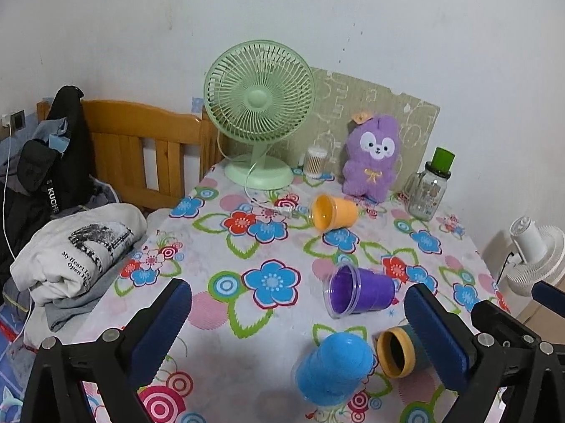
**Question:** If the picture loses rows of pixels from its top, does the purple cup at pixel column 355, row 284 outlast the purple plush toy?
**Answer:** Yes.

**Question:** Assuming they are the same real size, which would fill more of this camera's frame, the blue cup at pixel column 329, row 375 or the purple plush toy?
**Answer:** The blue cup.

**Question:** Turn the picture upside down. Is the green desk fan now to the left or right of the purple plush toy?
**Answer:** Right.

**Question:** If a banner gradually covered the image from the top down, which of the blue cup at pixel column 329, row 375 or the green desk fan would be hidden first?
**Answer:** The green desk fan.

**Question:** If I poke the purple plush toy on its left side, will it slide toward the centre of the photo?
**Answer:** No.

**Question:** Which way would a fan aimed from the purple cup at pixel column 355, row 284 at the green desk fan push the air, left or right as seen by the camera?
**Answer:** Left.

